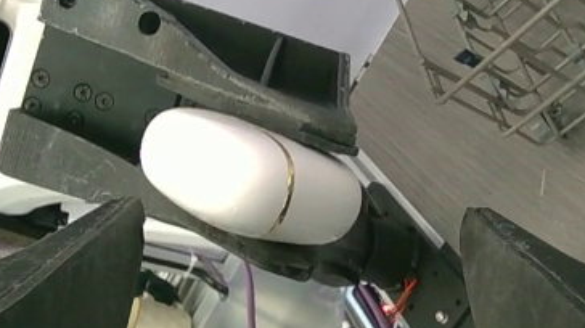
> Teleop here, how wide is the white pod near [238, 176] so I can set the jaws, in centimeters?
about 2.3cm
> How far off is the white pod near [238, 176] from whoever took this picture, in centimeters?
about 13.1cm
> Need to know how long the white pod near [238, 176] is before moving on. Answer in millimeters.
about 53mm
